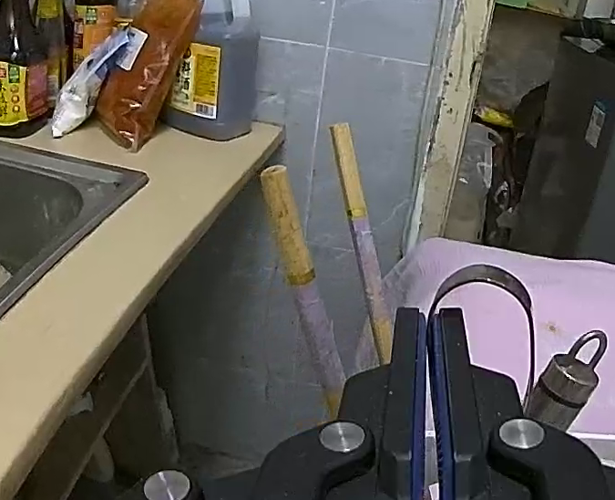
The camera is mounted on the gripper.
what depth is the surface at (109, 92) at
The camera depth at the surface at (109, 92) is 66.4 cm.
what depth is the surface at (247, 142) at
The camera depth at the surface at (247, 142) is 71.6 cm.
what depth is the surface at (589, 22) at
The camera depth at the surface at (589, 22) is 142.4 cm.
what depth is the surface at (448, 181) at
The camera depth at the surface at (448, 181) is 78.2 cm.
what depth is the surface at (117, 366) at
The camera depth at the surface at (117, 366) is 84.2 cm.
what depth is the surface at (147, 77) at
The camera depth at the surface at (147, 77) is 64.2 cm.
How far into the scene is the surface at (452, 74), counting from the camera?
The surface at (452, 74) sits 70.0 cm from the camera.
